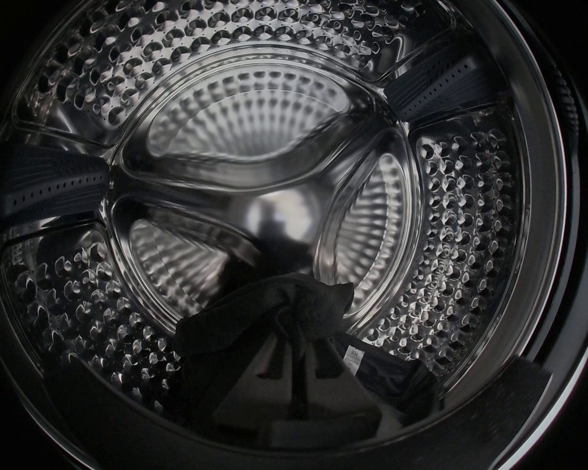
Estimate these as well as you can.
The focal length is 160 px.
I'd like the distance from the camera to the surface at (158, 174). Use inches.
5.9 inches
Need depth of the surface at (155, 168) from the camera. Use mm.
149 millimeters
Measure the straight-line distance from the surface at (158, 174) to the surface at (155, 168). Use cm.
1.2 centimeters
